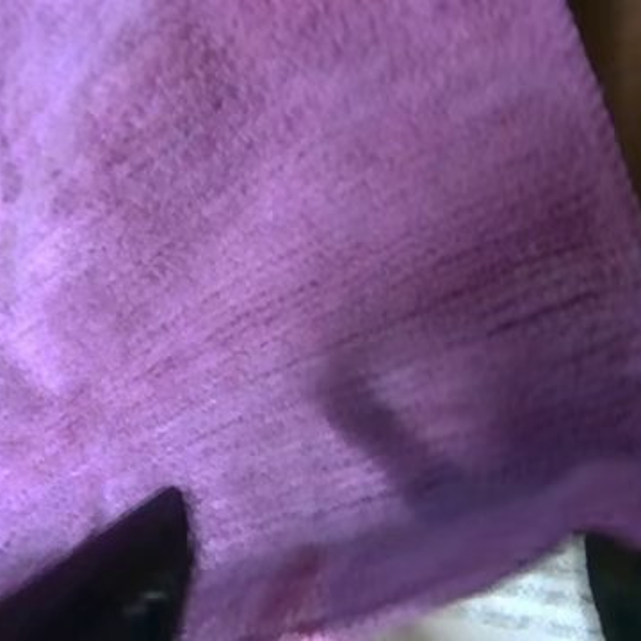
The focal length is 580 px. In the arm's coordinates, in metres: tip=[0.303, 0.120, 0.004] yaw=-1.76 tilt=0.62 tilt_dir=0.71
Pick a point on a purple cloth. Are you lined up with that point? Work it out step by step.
Purple cloth: pixel (237, 264)
Spot straight below the gripper: (410, 507)
Error right in the image ≈ -0.040 m
Error up in the image ≈ 0.044 m
Image right, in the arm's axes = (cos(yaw), sin(yaw)) = (cos(-1.76), sin(-1.76)) = (-0.188, -0.982)
Image up, in the arm's axes = (-sin(yaw), cos(yaw)) = (0.982, -0.188)
Move = error right × image right + error up × image up = -0.040 × (-0.188, -0.982) + 0.044 × (0.982, -0.188) = (0.051, 0.031) m
Target = tip + move = (0.303, 0.120) + (0.051, 0.031) = (0.354, 0.151) m
Length of the move = √(0.051² + 0.031²) = 0.060 m
Lined up (within 0.02 m)? 0.060 ≥ 0.02, so no
